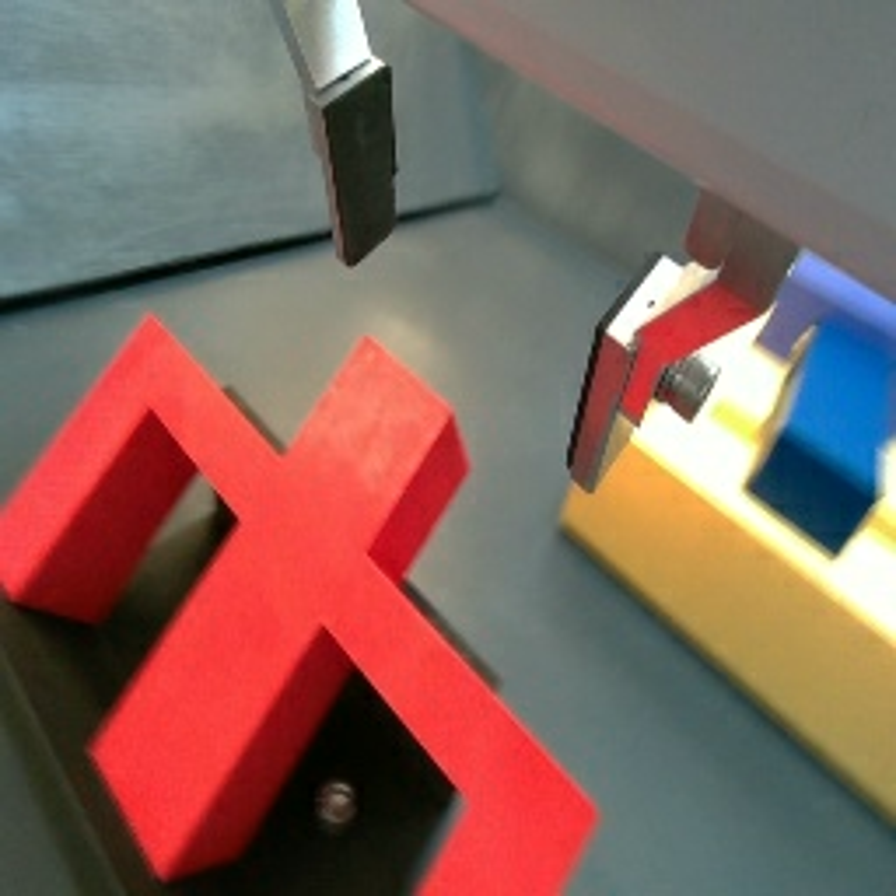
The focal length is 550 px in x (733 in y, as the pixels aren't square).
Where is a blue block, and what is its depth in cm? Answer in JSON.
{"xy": [820, 470], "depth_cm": 20.4}
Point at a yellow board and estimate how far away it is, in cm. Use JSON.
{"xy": [810, 631], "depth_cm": 20.7}
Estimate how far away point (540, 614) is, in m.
0.23
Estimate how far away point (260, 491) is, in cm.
13.6
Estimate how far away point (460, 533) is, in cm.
24.9
